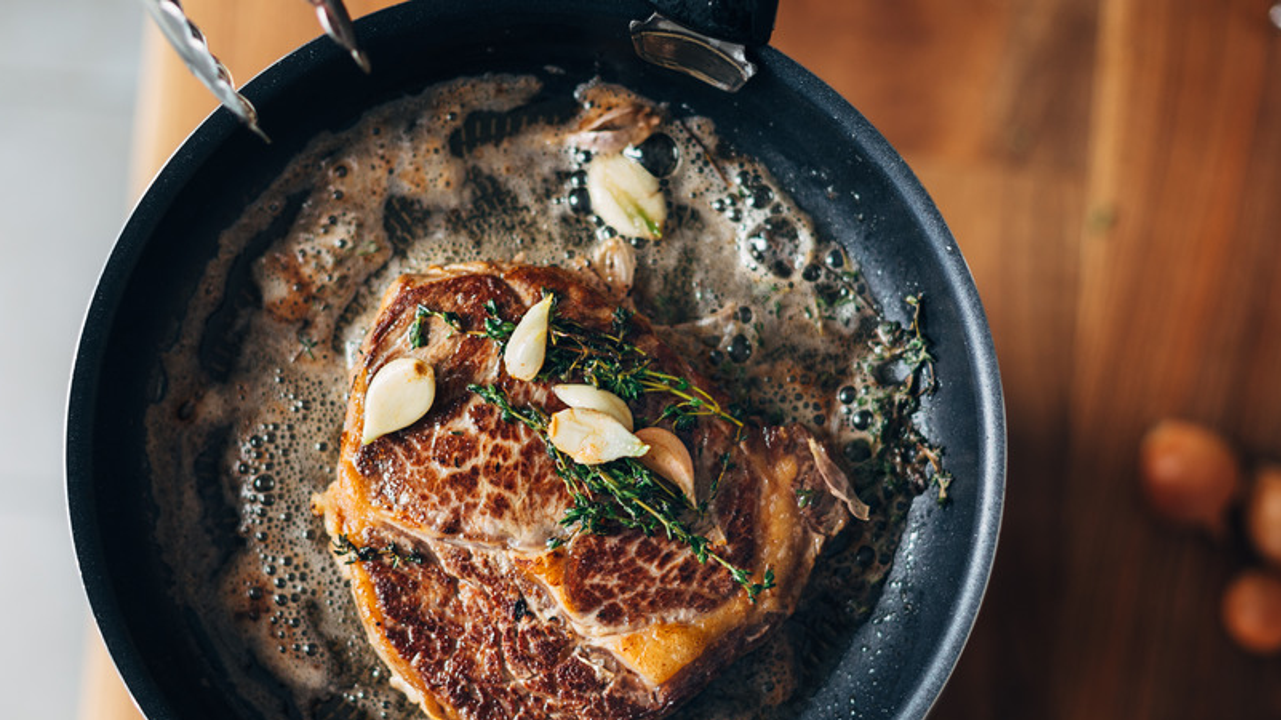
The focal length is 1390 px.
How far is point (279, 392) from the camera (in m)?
0.439
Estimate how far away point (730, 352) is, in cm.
44.5
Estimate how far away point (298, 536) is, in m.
0.442
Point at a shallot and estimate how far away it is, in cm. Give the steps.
Pixel: (1189, 474)
Edges: (1157, 423), (1225, 532)
Size in the image = √((1225 − 1157)² + (532 − 423)²) = 128 px
Actual size ≈ 4.5 cm
Depth = focal length × actual size / size in the image = 1390 × 4.5 / 128 = 48.9 cm
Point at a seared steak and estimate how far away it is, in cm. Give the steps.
Pixel: (536, 576)
Edges: (354, 370), (714, 672)
Size in the image = √((714 − 354)² + (672 − 370)²) = 470 px
Actual size ≈ 14.0 cm
Depth = focal length × actual size / size in the image = 1390 × 14.0 / 470 = 41.4 cm
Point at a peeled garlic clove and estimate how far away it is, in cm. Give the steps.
Pixel: (592, 437)
Edges: (549, 426), (648, 450)
Size in the image = √((648 − 549)² + (450 − 426)²) = 102 px
Actual size ≈ 2.9 cm
Depth = focal length × actual size / size in the image = 1390 × 2.9 / 102 = 39.5 cm
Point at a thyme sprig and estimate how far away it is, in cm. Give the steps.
Pixel: (619, 496)
Edges: (469, 388), (766, 589)
Size in the image = √((766 − 469)² + (589 − 388)²) = 359 px
Actual size ≈ 10.5 cm
Depth = focal length × actual size / size in the image = 1390 × 10.5 / 359 = 40.7 cm
